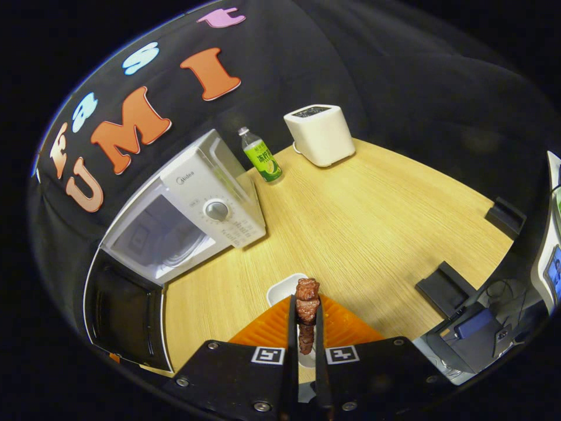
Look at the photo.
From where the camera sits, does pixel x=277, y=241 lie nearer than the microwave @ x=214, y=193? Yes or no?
No.
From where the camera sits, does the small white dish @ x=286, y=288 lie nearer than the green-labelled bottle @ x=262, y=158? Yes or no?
Yes.
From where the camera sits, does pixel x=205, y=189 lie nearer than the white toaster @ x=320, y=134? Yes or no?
Yes.
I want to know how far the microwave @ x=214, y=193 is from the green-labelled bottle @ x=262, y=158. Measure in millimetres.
Somewhere around 229 mm.
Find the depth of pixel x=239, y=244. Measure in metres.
It's about 0.397 m away.
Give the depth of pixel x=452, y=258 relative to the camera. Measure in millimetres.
It's roughly 175 mm from the lens.
